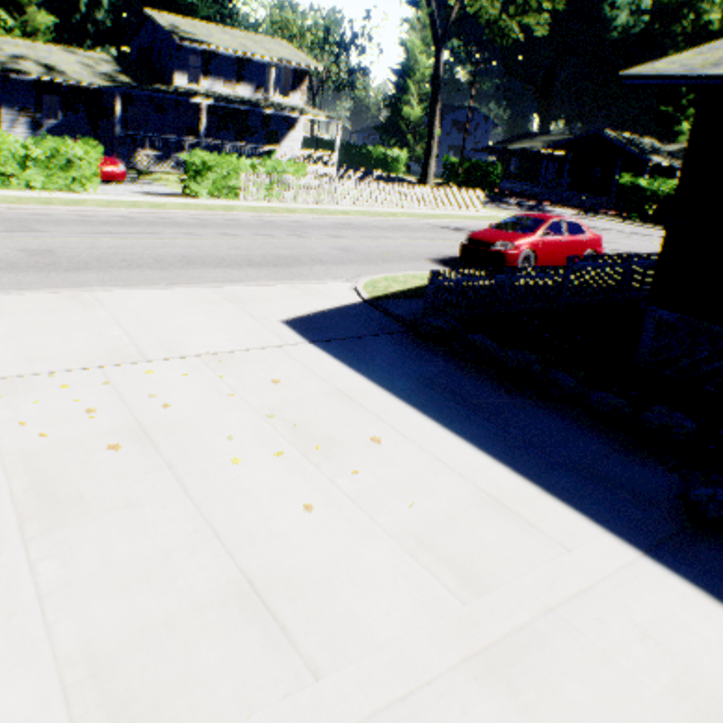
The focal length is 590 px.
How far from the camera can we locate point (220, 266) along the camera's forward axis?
1306 centimetres

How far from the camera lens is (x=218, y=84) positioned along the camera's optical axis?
127ft

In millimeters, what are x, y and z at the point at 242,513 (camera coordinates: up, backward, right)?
(-1220, -5092, -991)

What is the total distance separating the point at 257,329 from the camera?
9371 millimetres

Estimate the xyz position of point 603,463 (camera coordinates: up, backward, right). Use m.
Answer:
(-1.07, -6.80, 2.64)

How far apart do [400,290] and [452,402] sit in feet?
17.6

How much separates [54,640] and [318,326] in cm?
673

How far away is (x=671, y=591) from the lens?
4963 millimetres

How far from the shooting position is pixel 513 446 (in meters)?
6.89

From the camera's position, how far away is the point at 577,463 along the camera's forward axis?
6.72 metres

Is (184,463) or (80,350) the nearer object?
(184,463)

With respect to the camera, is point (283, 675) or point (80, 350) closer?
point (283, 675)

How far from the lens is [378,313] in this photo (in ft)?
36.3

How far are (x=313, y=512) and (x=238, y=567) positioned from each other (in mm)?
906

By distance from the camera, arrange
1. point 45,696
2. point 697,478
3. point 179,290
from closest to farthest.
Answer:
1. point 45,696
2. point 697,478
3. point 179,290

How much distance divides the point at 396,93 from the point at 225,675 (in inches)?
2782

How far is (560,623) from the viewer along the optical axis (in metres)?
4.48

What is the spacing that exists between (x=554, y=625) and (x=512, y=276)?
833cm

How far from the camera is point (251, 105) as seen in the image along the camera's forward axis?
35.9 m

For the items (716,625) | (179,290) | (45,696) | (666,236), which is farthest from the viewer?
(179,290)

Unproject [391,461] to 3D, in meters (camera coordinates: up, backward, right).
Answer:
(-0.97, -6.21, 0.29)

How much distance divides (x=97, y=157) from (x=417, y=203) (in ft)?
51.8

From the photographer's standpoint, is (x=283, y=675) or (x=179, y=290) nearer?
(x=283, y=675)
